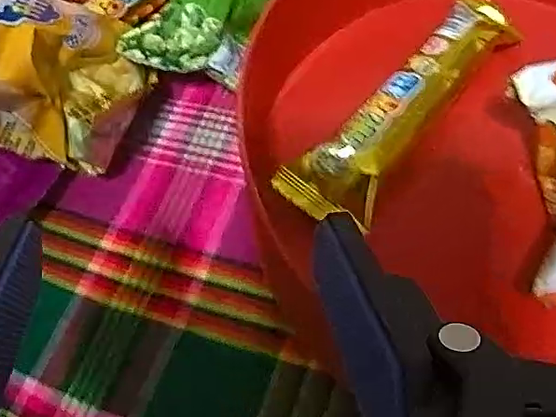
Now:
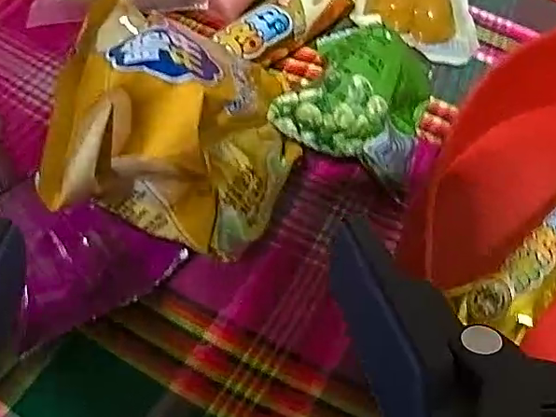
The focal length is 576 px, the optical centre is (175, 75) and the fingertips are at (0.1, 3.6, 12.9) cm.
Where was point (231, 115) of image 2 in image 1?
[73, 49]
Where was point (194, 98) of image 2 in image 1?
[25, 33]
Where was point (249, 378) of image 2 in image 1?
[143, 272]
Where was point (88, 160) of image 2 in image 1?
out of view
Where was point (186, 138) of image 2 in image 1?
[19, 61]
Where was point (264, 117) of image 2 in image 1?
[113, 51]
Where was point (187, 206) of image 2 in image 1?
[43, 124]
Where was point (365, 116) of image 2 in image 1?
[202, 35]
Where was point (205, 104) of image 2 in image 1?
[37, 37]
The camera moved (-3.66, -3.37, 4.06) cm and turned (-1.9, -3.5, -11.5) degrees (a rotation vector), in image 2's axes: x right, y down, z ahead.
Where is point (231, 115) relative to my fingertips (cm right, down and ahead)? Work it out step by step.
Same point in image 1: (73, 49)
Lens distortion: small
Corrected for the turn = (73, 49) rotated by (1.9, 3.5, 11.5) degrees = (118, 14)
Parallax in x = 118 - 231 = -113 px
Pixels from centre = 118 - 175 = -57 px
Depth = (focal length × move right - pixels from centre × move ahead) / parallax = (576 × (-3.66) - (-57) × 4.06) / (-113) = (-2108.16 - (-231.42)) / (-113) = -1876.74 / (-113) = 16.6 cm
Right of the camera = (x - centre x) × depth / focal length = (231 - 175) × 16.6 / 576 = 1.6 cm
Down from the camera = (y - centre y) × depth / focal length = (115 - 75) × 16.6 / 576 = 1.2 cm
Offset = (right, down, depth) - fingertips = (1.6, 1.2, 16.6) - (0.1, 3.6, 12.9) = (1.5, -2.4, 3.7) cm
Between the fingers? no
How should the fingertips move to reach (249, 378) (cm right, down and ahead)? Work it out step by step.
Same point in image 1: (143, 272)
Lens distortion: too large to triangulate
Estimated depth ≈ 16.4 cm
Right of the camera ≈ 2.4 cm
Down from the camera ≈ 9.6 cm
Offset = (right, down, depth) - fingertips = (2.4, 9.6, 16.4) - (0.1, 3.6, 12.9) = (2.3, 6.0, 3.5) cm
Between the fingers? no
